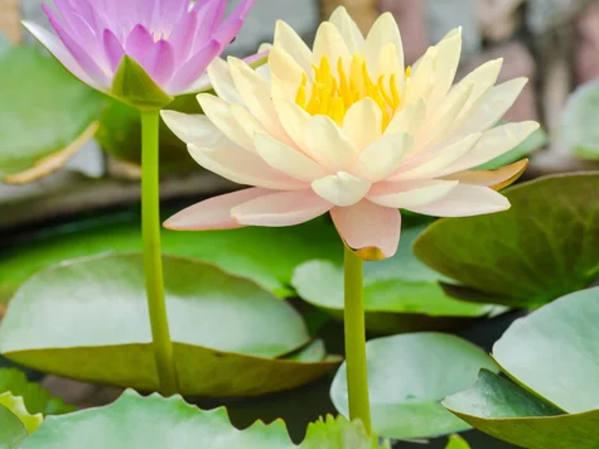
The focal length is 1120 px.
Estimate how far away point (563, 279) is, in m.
0.531
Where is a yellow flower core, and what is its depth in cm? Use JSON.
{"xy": [347, 90], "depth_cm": 39.2}
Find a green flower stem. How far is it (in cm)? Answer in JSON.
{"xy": [157, 257], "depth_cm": 44.1}
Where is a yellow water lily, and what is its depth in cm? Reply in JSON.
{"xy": [351, 134], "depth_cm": 36.8}
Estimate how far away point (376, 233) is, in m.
0.368
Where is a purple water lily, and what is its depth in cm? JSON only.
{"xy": [140, 28], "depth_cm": 39.5}
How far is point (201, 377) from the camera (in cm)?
47.2
